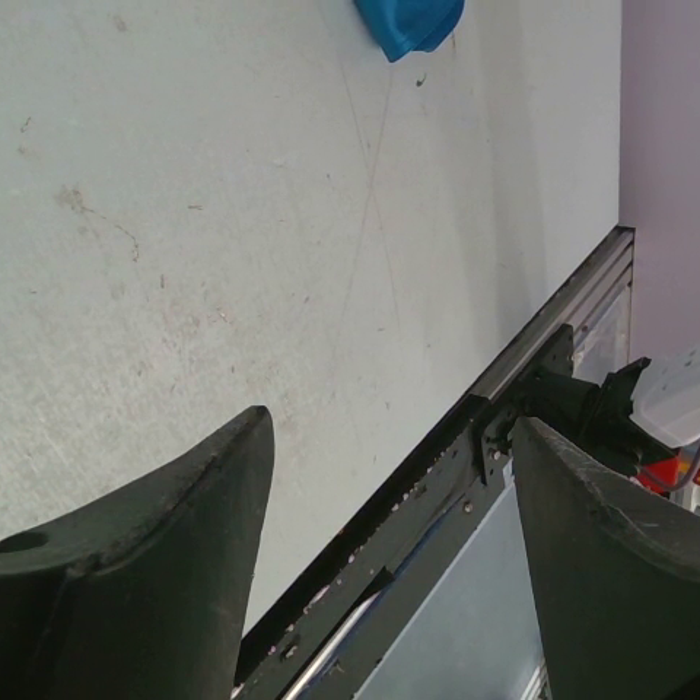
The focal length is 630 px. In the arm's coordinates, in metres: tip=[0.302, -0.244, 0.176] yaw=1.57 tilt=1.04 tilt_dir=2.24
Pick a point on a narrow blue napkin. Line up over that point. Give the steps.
Narrow blue napkin: at (397, 28)
Going straight down, the gripper lands at: (52, 320)
Offset right in the image ~ 0.194 m
Offset up in the image ~ 0.125 m
Image right, in the arm's axes = (cos(yaw), sin(yaw)) = (cos(1.57), sin(1.57)) = (0.001, 1.000)
Image up, in the arm's axes = (-sin(yaw), cos(yaw)) = (-1.000, 0.001)
Move = offset right * image right + offset up * image up = 0.194 * (0.001, 1.000) + 0.125 * (-1.000, 0.001) = (-0.125, 0.194) m
New position = tip + move = (0.302, -0.244) + (-0.125, 0.194) = (0.177, -0.050) m
Distance to move = sqrt((-0.125)**2 + 0.194**2) = 0.231 m
Lined up before moving (within 0.02 m)? 0.231 >= 0.02, so no
